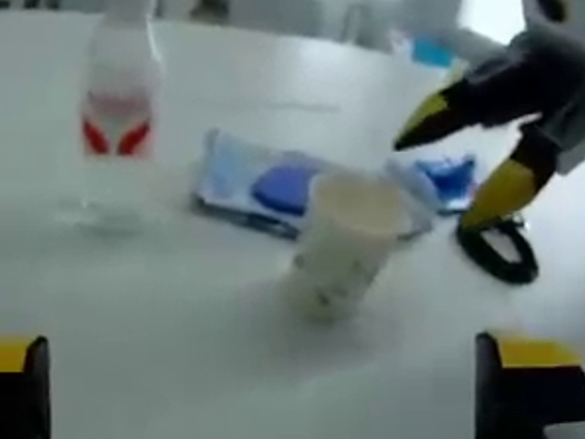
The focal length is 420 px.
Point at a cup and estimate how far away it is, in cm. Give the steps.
Position in the image: (357, 211)
Edges: (300, 235), (387, 259)
Size in the image = √((387 - 300)² + (259 - 235)²) = 90 px
Physical size ≈ 5.5 cm
Distance from the camera = focal length · physical size / size in the image = 420 · 5.5 / 90 = 25.7 cm
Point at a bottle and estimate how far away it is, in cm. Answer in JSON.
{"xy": [125, 63], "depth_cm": 24.5}
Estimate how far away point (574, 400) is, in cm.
6.0
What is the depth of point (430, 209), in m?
0.43
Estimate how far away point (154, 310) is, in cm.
24.2
